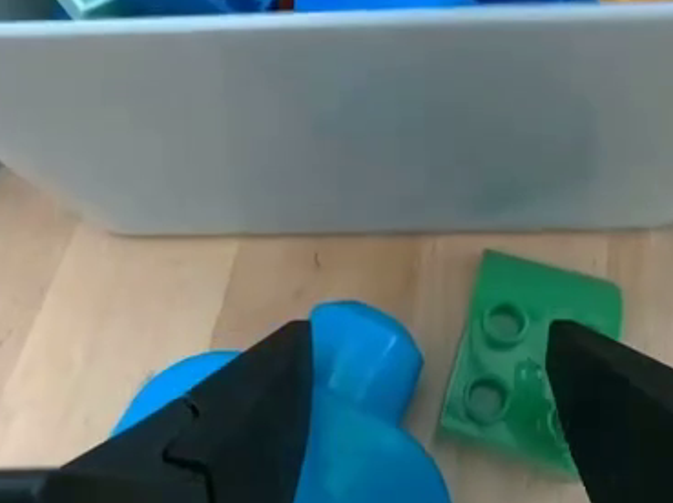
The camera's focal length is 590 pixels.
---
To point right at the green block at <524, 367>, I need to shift 20 mm to the right and 9 mm down.
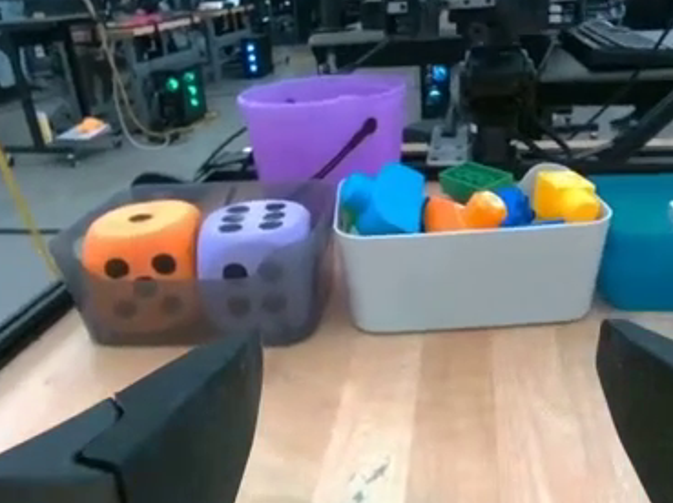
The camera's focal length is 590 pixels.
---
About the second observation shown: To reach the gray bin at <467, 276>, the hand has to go right.
